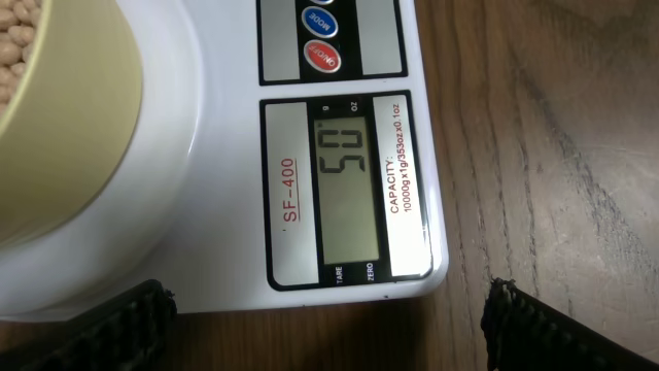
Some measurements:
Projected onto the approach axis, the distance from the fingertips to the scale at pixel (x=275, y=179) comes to 3.6 centimetres.
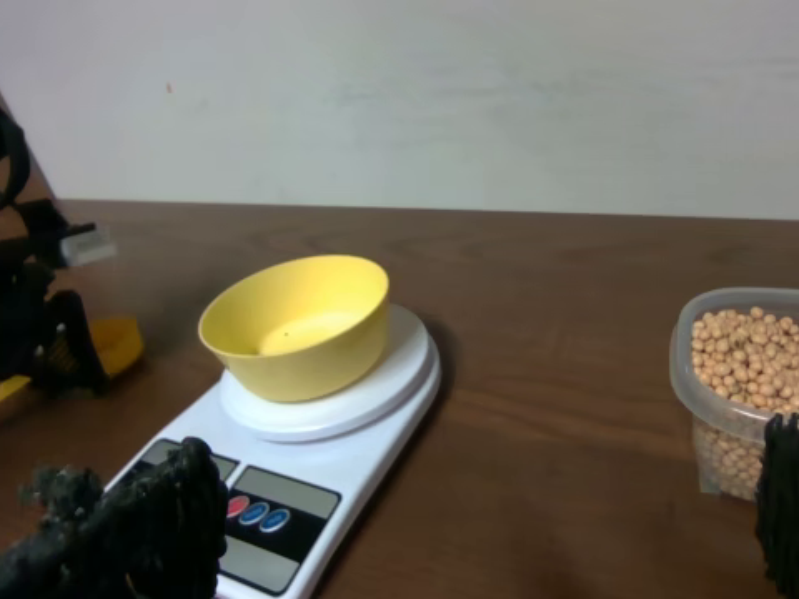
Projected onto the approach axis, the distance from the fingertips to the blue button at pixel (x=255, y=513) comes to 13.5 centimetres.
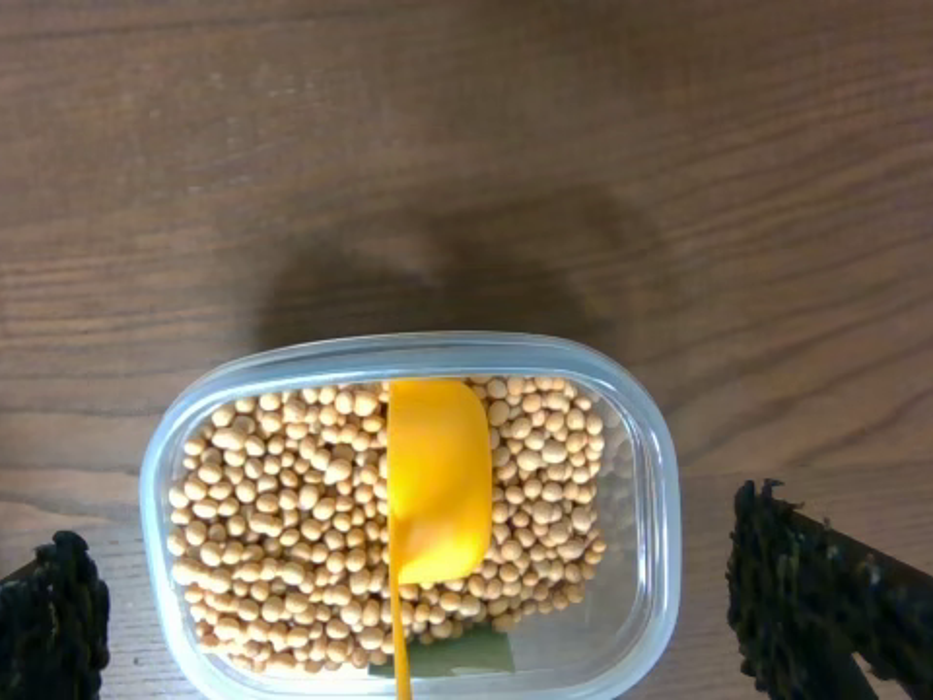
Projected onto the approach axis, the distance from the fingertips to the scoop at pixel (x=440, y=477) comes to 8.9 centimetres.
